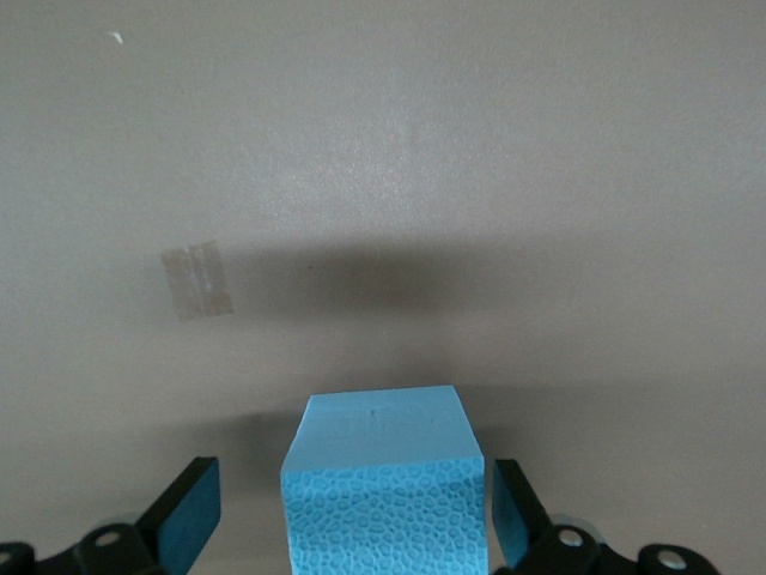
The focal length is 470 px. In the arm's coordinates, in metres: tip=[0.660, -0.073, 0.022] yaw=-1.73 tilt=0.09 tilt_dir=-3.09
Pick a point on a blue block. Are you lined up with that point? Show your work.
Blue block: pixel (384, 466)
Spot straight below the gripper: (357, 468)
Gap right in the image ≈ 0.010 m
Gap up in the image ≈ 0.016 m
Image right, in the arm's axes = (cos(yaw), sin(yaw)) = (cos(-1.73), sin(-1.73)) = (-0.159, -0.987)
Image up, in the arm's axes = (-sin(yaw), cos(yaw)) = (0.987, -0.159)
Move = gap right × image right + gap up × image up = 0.010 × (-0.159, -0.987) + 0.016 × (0.987, -0.159) = (0.014, -0.012) m
Goal = tip + move = (0.660, -0.073) + (0.014, -0.012) = (0.674, -0.085) m
Length of the move = √(0.014² + (-0.012)²) = 0.018 m
Lined up (within 0.02 m)? 0.018 < 0.02, so yes
